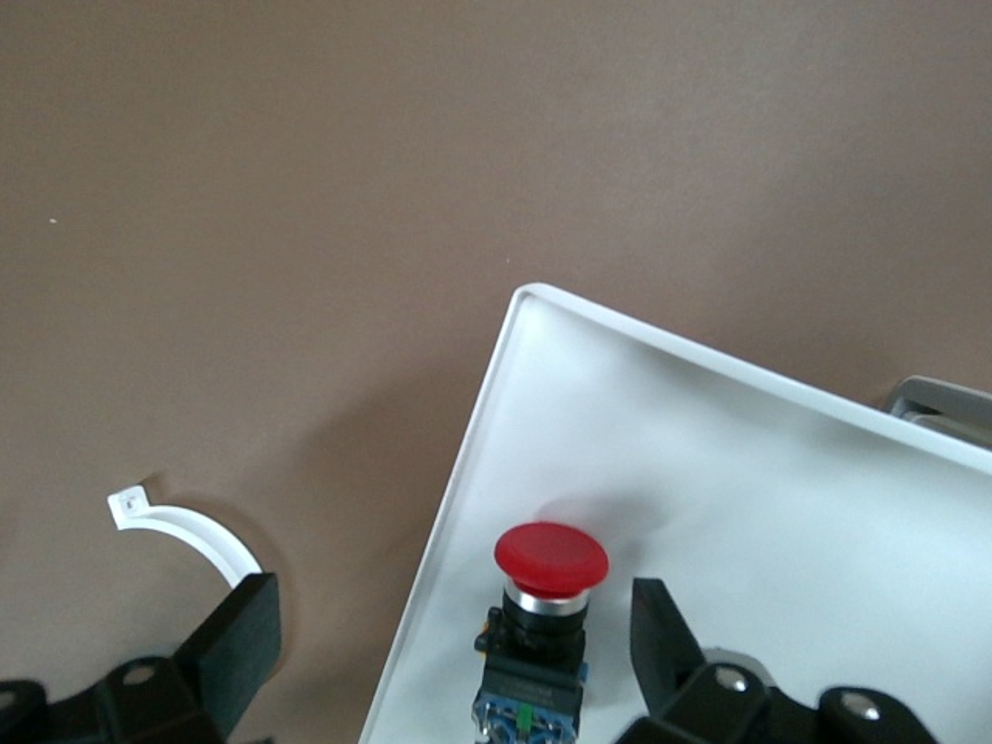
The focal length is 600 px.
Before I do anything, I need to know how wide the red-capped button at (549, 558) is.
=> 3.6 centimetres.
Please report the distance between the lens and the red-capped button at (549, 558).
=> 19.4 centimetres.
